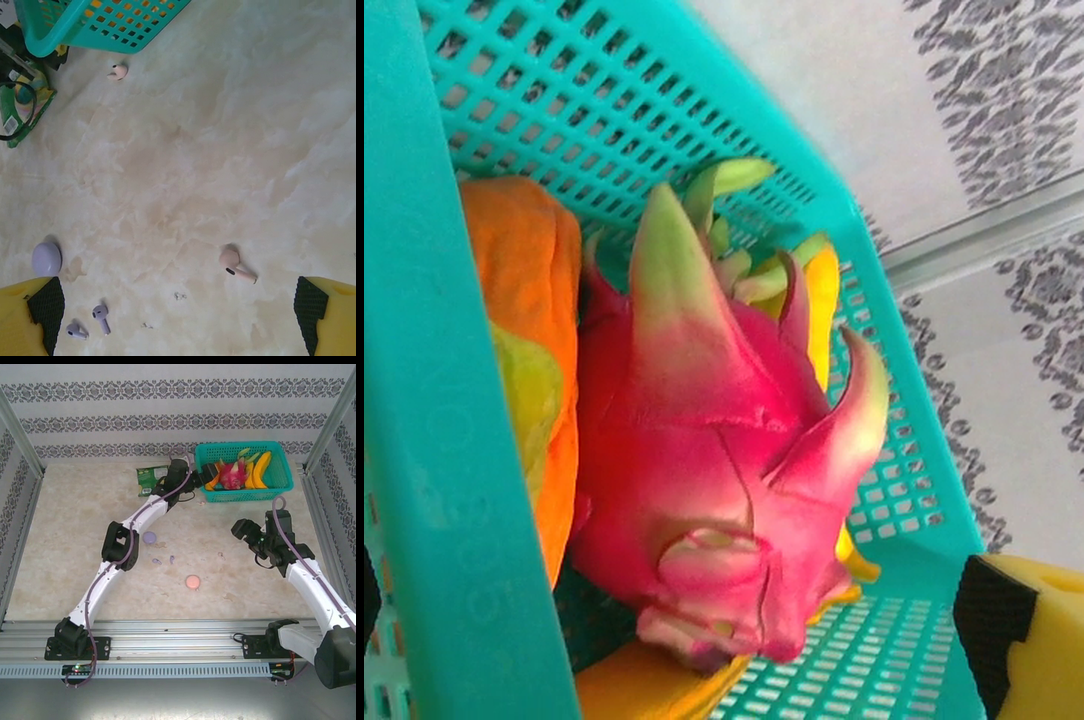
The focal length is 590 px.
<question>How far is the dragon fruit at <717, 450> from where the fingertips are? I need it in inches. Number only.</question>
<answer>3</answer>
